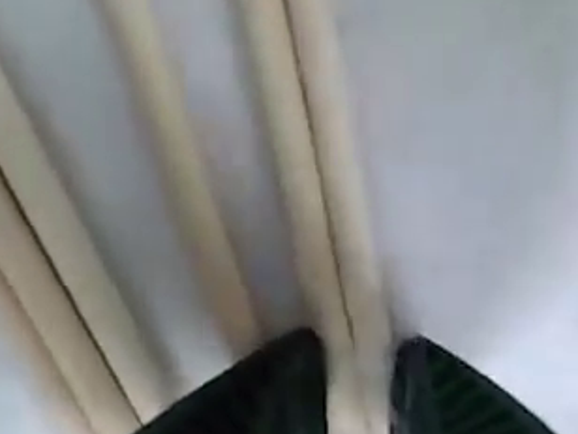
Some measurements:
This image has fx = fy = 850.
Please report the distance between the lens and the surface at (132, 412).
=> The camera is 140 millimeters from the surface at (132, 412).
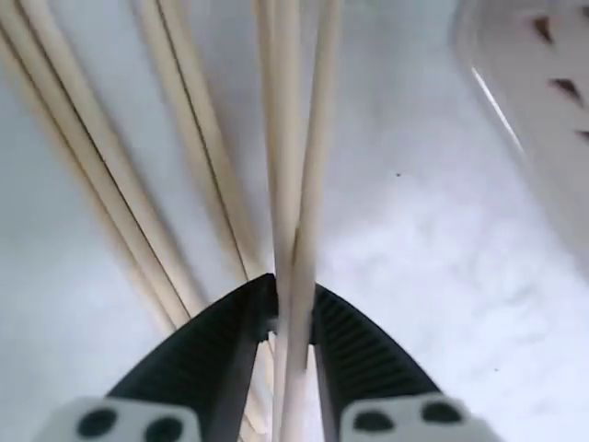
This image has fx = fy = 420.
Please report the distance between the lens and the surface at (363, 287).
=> The camera is 158 millimeters from the surface at (363, 287).
